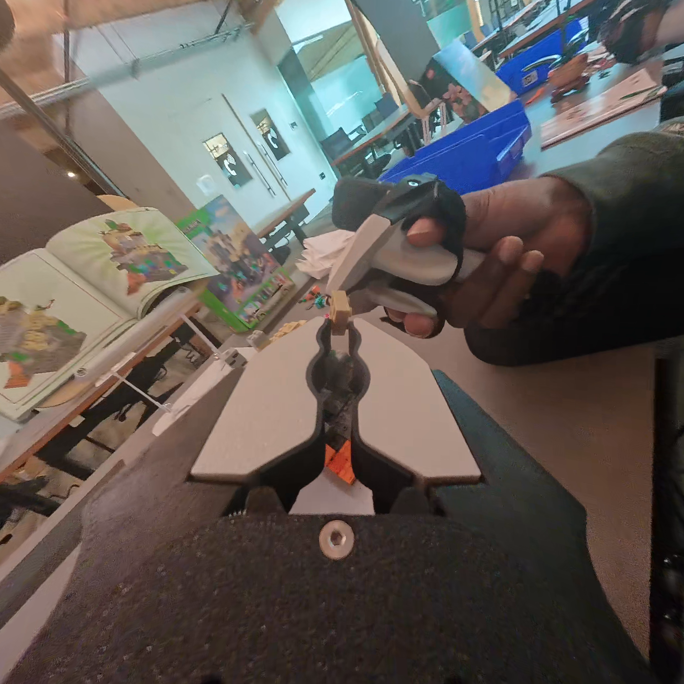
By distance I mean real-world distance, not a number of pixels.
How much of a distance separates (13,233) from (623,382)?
763 millimetres

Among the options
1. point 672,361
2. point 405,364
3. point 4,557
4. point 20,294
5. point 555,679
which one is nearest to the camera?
point 555,679

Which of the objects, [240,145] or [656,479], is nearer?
[656,479]

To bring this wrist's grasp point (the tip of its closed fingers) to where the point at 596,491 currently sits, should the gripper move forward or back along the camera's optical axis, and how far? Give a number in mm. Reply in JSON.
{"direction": "forward", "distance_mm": 21}

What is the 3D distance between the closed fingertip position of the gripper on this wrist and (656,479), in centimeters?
19.2

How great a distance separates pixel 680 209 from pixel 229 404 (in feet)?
0.93

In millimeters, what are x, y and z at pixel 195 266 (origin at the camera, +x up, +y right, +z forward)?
(136, -264, 517)

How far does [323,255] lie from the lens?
26.99 inches

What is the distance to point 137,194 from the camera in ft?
15.53

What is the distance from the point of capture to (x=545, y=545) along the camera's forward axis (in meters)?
0.05

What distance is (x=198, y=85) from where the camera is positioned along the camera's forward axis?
4.38m

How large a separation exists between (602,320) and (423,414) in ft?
0.74

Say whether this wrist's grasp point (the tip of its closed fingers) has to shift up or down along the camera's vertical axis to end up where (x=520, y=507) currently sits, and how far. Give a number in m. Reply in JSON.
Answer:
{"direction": "down", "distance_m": 0.043}

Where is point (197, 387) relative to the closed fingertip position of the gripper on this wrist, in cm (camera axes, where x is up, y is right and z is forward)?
(-10.2, -29.6, 44.9)

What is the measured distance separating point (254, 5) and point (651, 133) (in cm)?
673.0

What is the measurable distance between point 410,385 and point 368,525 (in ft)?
0.15

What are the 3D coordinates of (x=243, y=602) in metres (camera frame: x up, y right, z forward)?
(-0.038, -0.014, 0.042)

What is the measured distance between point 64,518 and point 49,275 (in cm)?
41.2

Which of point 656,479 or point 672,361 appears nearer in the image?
point 656,479

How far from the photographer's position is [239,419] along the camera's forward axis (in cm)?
7.5

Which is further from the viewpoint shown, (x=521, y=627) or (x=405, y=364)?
(x=405, y=364)

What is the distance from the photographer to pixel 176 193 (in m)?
4.42

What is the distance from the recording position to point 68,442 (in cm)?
144.8

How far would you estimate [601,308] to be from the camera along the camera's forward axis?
8.85 inches

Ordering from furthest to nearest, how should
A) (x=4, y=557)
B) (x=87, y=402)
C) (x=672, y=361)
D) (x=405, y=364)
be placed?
(x=4, y=557)
(x=87, y=402)
(x=672, y=361)
(x=405, y=364)

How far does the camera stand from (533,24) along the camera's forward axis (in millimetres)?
2099

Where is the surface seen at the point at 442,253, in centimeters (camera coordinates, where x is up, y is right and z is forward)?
(4.9, 5.6, 16.0)
